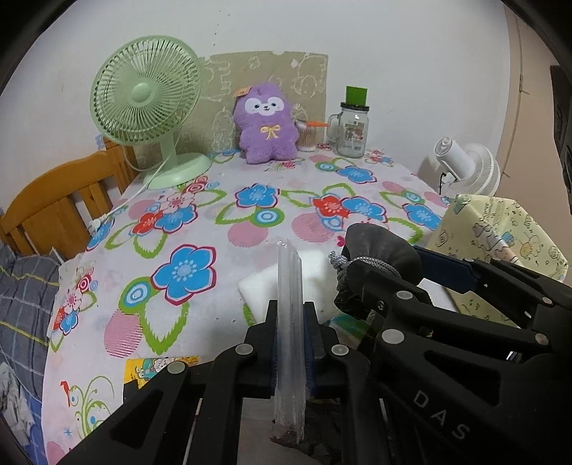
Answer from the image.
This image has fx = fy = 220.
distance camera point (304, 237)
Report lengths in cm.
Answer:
27.9 centimetres
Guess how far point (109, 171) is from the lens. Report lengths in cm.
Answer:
43.9 centimetres
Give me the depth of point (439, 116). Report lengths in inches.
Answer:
22.9 inches
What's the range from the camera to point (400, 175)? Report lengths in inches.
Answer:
17.5 inches
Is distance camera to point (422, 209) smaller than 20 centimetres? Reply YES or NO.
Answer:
NO
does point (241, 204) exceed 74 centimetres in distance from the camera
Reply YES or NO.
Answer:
NO
